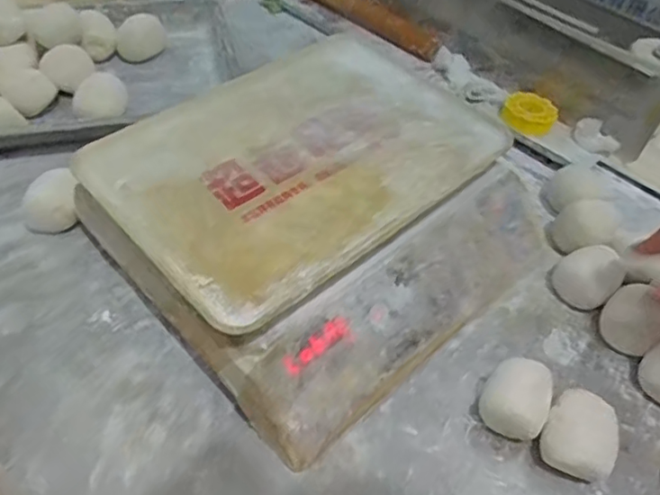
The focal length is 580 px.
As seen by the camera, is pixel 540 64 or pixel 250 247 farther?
pixel 540 64

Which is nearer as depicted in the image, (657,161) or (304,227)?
(304,227)

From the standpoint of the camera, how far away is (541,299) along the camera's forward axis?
0.560m

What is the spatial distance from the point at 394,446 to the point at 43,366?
0.288 metres

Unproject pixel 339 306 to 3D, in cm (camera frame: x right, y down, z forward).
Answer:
(0.8, 4.6, 45.1)

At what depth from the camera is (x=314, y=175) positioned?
19.73 inches

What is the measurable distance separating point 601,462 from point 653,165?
40.7 centimetres

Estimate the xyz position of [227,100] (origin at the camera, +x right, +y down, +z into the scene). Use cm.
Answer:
(-10.5, -15.1, 59.8)

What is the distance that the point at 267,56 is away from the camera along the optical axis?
2.569 ft

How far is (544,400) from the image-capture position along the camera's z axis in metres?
0.436

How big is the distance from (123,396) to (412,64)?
1.806 ft

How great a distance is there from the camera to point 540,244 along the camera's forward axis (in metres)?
0.588

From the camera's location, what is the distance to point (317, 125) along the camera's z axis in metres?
0.560

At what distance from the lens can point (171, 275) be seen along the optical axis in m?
0.417

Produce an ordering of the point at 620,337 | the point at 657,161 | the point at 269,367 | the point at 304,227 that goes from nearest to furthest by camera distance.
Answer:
1. the point at 269,367
2. the point at 304,227
3. the point at 620,337
4. the point at 657,161

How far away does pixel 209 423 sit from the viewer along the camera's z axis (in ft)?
1.497

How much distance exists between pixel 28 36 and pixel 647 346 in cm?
74.5

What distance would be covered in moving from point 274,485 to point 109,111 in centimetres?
43.4

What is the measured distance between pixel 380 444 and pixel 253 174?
244 millimetres

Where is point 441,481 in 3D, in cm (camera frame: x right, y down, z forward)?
(8.4, 17.6, 43.7)

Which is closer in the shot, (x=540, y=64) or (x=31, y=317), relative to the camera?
(x=31, y=317)

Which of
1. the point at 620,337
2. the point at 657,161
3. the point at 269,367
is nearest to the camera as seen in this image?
the point at 269,367

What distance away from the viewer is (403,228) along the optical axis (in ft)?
1.603
